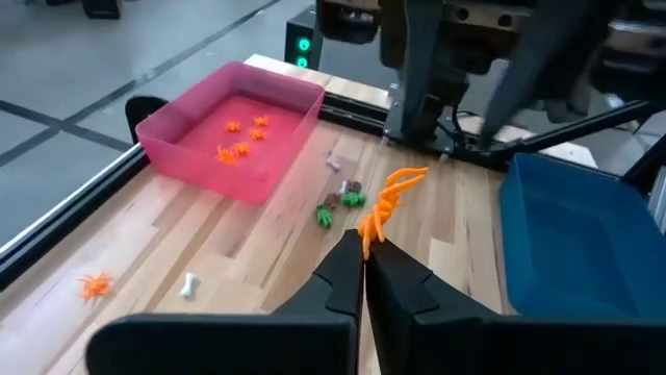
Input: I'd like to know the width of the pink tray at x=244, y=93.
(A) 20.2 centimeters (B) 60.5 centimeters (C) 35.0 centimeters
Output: (A)
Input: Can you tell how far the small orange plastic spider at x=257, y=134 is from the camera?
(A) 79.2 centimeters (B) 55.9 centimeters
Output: (B)
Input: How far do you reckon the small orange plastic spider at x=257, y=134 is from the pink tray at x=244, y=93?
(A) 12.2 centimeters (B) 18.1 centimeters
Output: (A)
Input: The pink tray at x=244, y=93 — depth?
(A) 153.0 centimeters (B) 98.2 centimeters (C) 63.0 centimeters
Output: (C)
